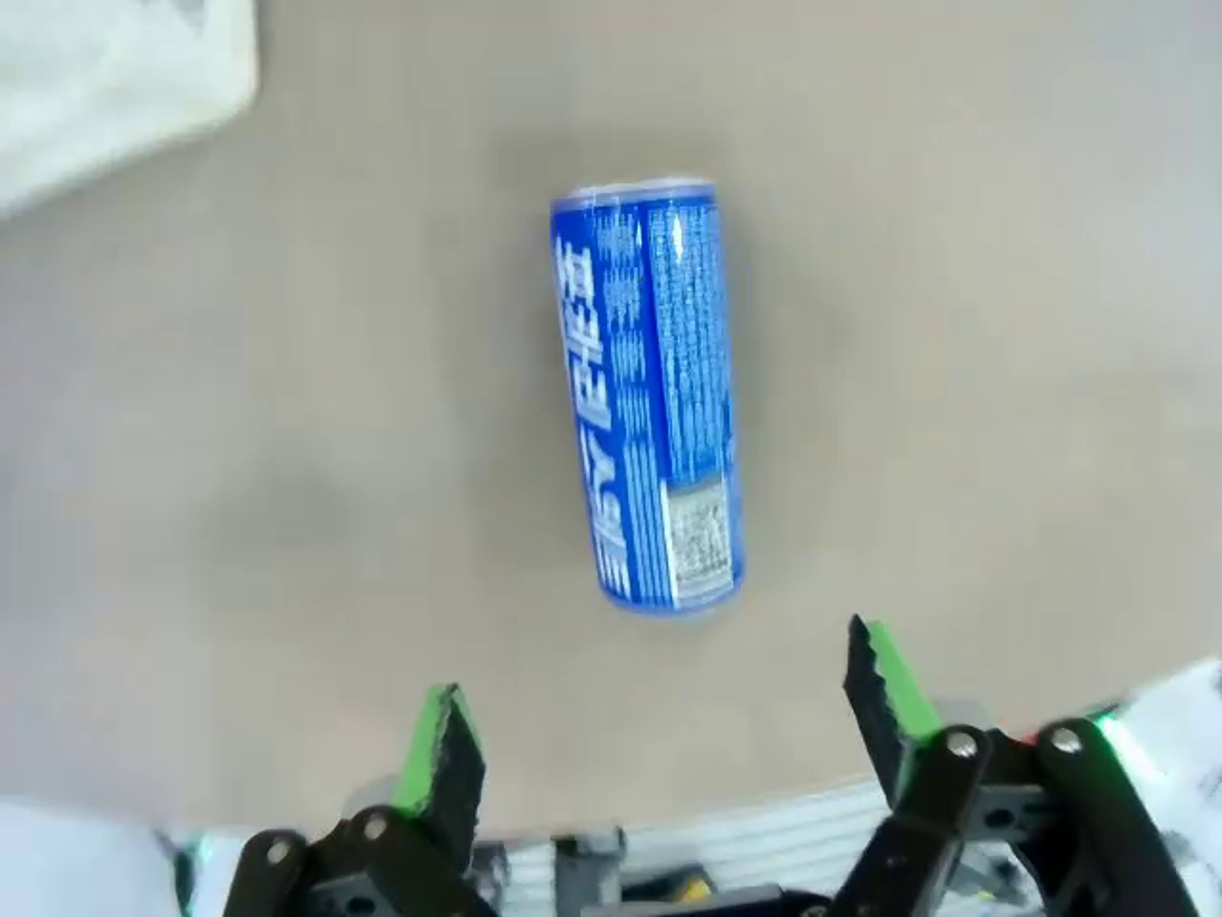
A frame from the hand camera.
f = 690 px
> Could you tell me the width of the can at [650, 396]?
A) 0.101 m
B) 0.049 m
B) 0.049 m
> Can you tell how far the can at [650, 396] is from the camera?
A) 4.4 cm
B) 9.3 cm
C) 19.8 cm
C) 19.8 cm
